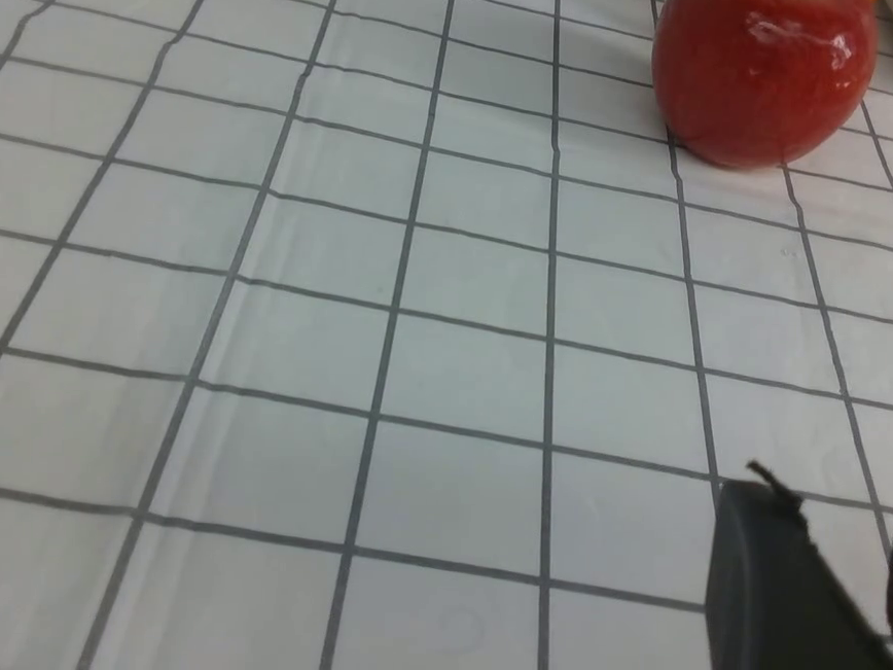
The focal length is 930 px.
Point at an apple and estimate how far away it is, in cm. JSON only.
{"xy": [762, 53], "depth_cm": 32.0}
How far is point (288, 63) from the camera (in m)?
0.349
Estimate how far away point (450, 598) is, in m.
0.216
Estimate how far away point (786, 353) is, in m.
0.299
